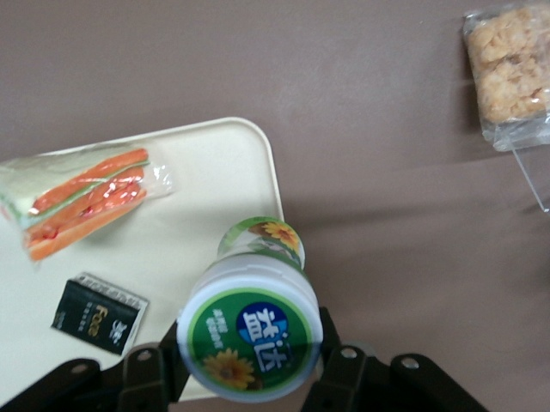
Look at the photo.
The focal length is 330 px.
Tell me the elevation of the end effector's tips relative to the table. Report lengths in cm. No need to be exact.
Approximately 16 centimeters
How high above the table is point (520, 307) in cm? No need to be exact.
Approximately 0 centimeters
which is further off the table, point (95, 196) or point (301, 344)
Point (301, 344)
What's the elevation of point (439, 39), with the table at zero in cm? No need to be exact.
Approximately 0 centimeters
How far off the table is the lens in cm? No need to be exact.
Approximately 30 centimeters
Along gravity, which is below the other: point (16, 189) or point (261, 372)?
Point (16, 189)
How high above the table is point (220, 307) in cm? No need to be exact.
Approximately 20 centimeters
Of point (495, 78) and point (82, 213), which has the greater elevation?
Point (82, 213)
